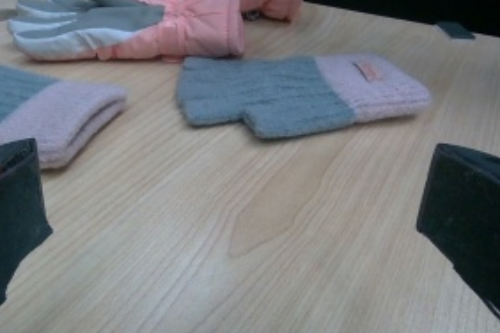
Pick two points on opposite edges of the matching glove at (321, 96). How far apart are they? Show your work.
Actual span: about 16.1 cm
Edges: (178, 98), (428, 95)
Apparent span = sqrt((428 - 178)^2 + (98 - 95)^2) = 250 px
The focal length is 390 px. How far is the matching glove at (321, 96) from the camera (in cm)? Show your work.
Distance = focal length * actual span / apparent span = 390 * 16.1 / 250 = 25.1 cm
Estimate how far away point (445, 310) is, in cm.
14.0
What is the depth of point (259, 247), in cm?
16.4
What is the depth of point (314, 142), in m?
0.227
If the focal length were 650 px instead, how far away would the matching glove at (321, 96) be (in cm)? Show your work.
Distance = focal length * actual span / apparent span = 650 * 16.1 / 250 = 41.9 cm
